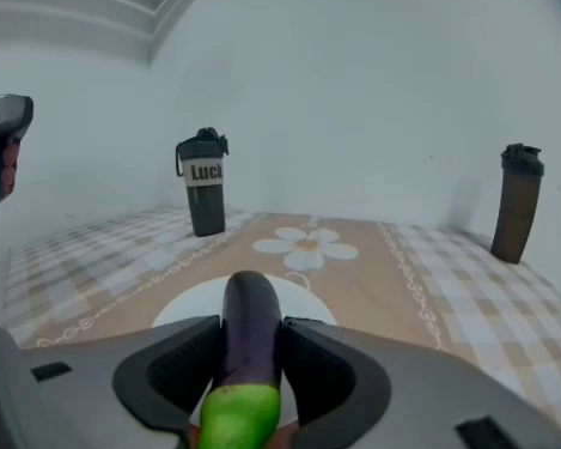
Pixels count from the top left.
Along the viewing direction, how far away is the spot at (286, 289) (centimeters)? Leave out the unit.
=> 18.4
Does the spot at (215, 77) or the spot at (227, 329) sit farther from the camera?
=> spot at (215, 77)
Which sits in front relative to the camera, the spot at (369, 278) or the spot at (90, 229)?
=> spot at (369, 278)
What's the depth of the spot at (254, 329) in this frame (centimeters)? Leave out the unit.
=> 9.2
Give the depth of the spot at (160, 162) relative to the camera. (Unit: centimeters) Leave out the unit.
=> 66.0
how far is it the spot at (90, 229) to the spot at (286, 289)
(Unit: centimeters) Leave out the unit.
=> 65.7
